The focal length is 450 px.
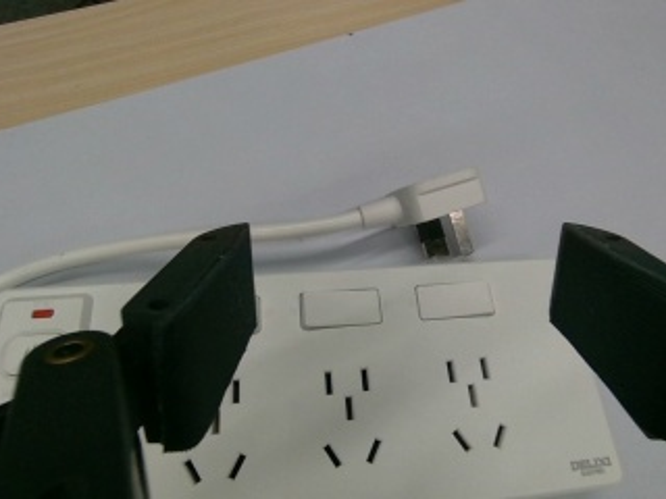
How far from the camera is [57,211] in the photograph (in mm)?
211

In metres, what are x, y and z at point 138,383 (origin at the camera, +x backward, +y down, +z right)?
(-0.073, 0.021, -0.030)

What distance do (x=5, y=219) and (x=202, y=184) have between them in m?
0.083

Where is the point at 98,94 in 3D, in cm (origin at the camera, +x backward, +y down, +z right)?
(-26.8, -8.8, -13.2)

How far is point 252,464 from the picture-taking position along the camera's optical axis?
147 millimetres

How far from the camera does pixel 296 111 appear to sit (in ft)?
0.782

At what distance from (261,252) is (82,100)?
0.150 m

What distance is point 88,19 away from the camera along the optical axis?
29.2 centimetres

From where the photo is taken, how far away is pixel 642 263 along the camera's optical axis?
0.254ft

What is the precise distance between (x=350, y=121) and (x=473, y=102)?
0.071 metres

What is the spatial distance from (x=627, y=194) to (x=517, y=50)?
109 mm

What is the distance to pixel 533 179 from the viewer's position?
224 mm

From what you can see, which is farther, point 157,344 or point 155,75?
point 155,75

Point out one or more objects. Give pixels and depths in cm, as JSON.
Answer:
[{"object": "plug", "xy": [440, 208], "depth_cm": 17.9}]

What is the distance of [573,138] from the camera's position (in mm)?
236

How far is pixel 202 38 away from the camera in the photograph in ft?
0.947

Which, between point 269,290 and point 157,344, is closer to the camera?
point 157,344

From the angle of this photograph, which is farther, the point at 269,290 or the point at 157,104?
the point at 157,104
